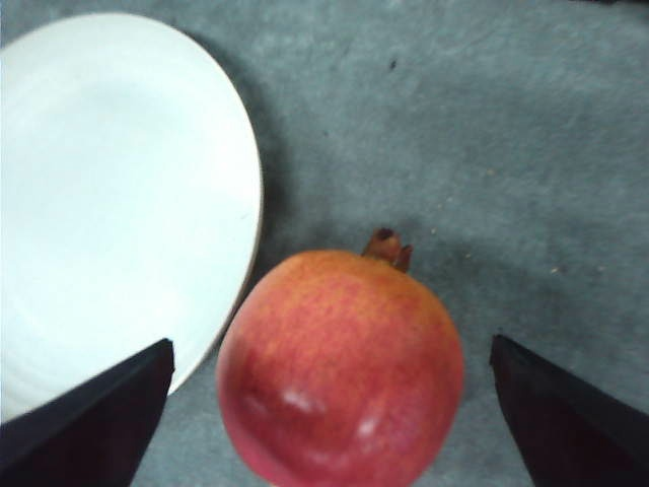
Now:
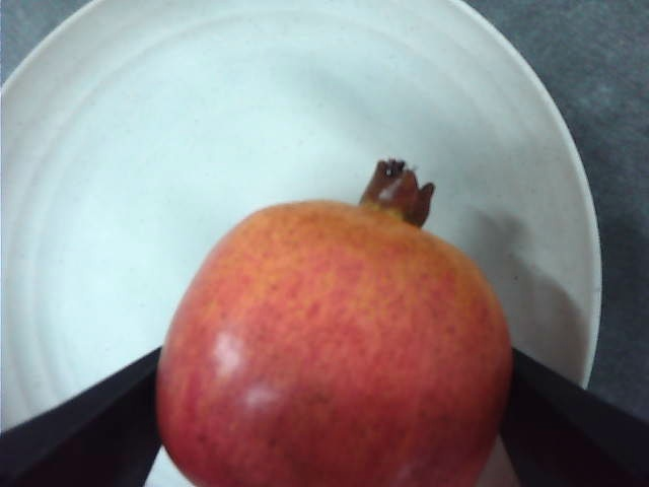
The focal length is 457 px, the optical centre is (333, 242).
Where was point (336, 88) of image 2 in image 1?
[112, 97]
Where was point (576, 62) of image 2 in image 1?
[244, 27]
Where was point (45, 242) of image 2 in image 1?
out of view
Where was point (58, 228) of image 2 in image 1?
out of view
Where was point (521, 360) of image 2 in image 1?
on the gripper
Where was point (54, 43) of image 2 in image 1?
out of view
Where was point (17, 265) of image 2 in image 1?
out of view
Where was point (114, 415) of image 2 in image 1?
on the gripper
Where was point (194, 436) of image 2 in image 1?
moved
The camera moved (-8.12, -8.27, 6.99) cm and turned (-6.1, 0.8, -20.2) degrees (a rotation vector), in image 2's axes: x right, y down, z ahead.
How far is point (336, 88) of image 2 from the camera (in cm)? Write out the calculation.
In image 1: (112, 97)
Lens distortion: small
With the camera's turn undone = (112, 97) rotated by (6.1, -0.8, 20.2) degrees = (169, -33)
Shift in x = 169 - 336 = -167 px
Pixels from centre = 169 - 333 = -164 px
Depth = (focal length * move right - pixels from centre * move ahead) / shift = (457 * (-8.12) - (-164) * 6.99) / (-167) = (-3710.84 - (-1146.36)) / (-167) = -2564.48 / (-167) = 15.4 cm
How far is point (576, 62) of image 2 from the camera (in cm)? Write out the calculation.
In image 1: (244, 27)
Lens distortion: small
With the camera's turn undone = (244, 27) rotated by (6.1, -0.8, 20.2) degrees = (326, -56)
Shift in x = 326 - 576 = -250 px
Pixels from centre = 326 - 333 = -7 px
Depth = (focal length * move right - pixels from centre * move ahead) / shift = (457 * (-8.12) - (-7) * 6.99) / (-250) = (-3710.84 - (-48.93)) / (-250) = -3661.91 / (-250) = 14.6 cm
